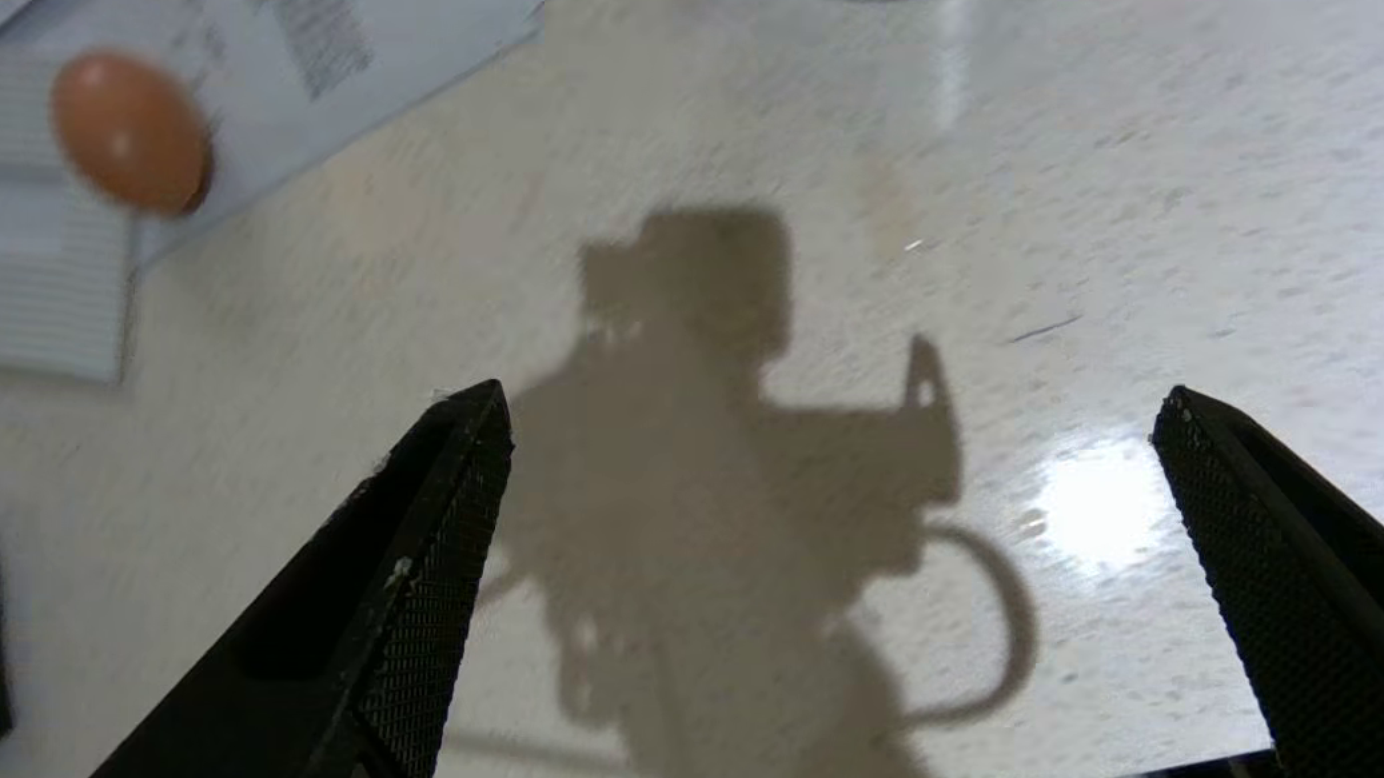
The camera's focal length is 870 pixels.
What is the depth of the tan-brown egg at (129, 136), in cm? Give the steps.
Actual span ≈ 5.0 cm
Edge pixels: (98, 191), (167, 73)
Span in pixels = √((167 - 98)² + (191 - 73)²) = 137 px
Depth = focal length · actual span / span in pixels = 870 · 5.0 / 137 = 31.8 cm
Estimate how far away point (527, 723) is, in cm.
32.6
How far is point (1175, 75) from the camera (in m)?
0.279
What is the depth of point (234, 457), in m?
0.345
